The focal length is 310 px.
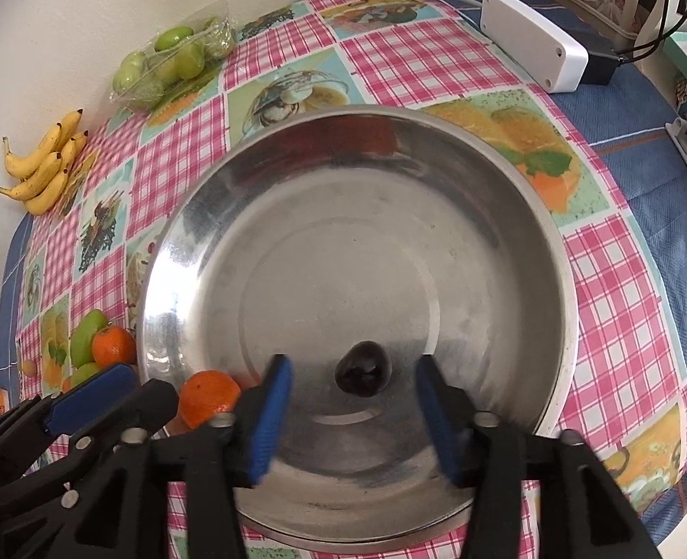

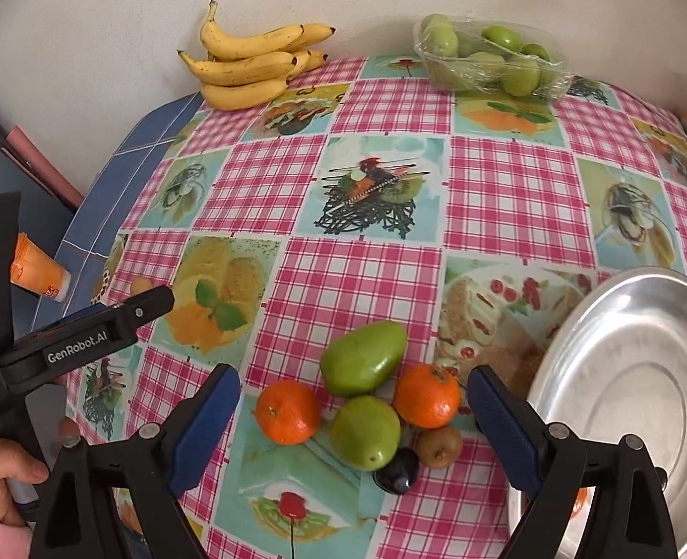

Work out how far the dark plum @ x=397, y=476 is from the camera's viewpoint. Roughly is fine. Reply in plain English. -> The camera is 138 mm from the dark plum @ x=397, y=476.
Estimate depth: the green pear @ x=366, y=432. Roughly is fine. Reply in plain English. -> The depth is 132 mm.
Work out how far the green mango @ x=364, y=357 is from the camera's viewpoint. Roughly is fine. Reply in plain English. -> 163 mm or so.
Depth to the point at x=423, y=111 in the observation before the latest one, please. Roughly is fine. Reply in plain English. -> Around 186 mm.
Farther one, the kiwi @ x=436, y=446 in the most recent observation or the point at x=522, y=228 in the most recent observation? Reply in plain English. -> It's the point at x=522, y=228 in the most recent observation.
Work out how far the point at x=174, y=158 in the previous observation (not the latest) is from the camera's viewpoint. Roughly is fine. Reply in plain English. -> 244 mm or so.
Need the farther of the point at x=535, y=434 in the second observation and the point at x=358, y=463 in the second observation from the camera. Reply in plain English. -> The point at x=358, y=463 in the second observation, by depth.
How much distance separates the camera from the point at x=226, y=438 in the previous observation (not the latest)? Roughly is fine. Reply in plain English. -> Its depth is about 70 mm.
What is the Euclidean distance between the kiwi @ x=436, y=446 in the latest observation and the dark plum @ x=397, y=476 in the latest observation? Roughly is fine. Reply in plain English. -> The distance is about 27 mm.
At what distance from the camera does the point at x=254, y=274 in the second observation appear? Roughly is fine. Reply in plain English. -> About 247 mm from the camera.
